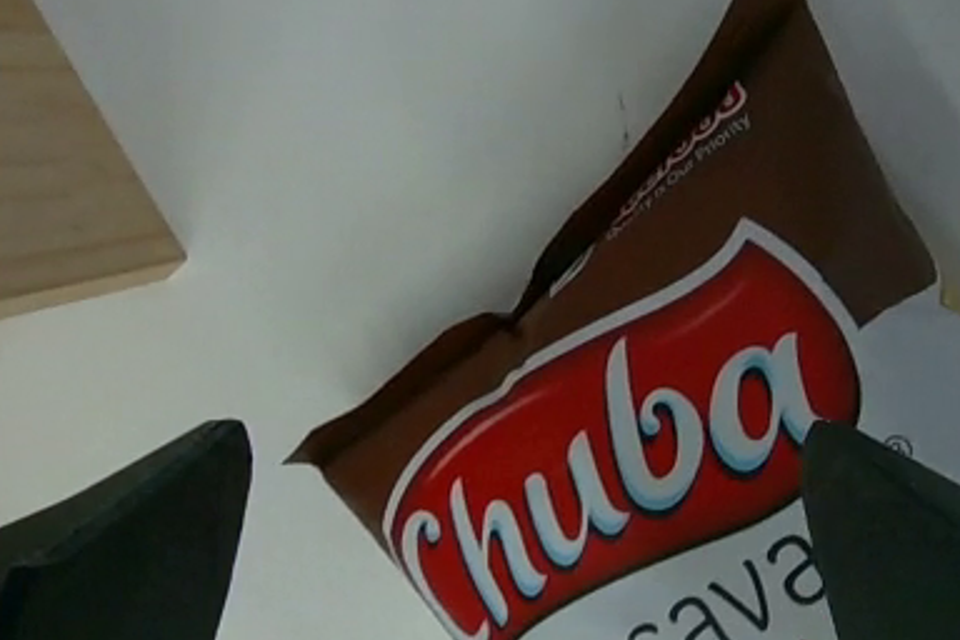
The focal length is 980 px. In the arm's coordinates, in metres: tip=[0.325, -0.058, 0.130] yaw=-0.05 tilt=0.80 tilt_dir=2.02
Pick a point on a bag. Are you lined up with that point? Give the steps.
Bag: pixel (576, 473)
Spot straight below the gripper: (646, 360)
Gap right in the image ≈ -0.014 m
Gap up in the image ≈ -0.026 m
Image right, in the arm's axes = (cos(yaw), sin(yaw)) = (cos(-0.05), sin(-0.05)) = (0.999, -0.050)
Image up, in the arm's axes = (-sin(yaw), cos(yaw)) = (0.050, 0.999)
Move = gap right * image right + gap up * image up = -0.014 * (0.999, -0.050) + (-0.026) * (0.050, 0.999) = (-0.015, -0.025) m
Goal = tip + move = (0.325, -0.058) + (-0.015, -0.025) = (0.310, -0.083) m
Length of the move = sqrt((-0.015)^2 + (-0.025)^2) = 0.029 m
Lined up (within 0.02 m)? 0.029 >= 0.02, so no
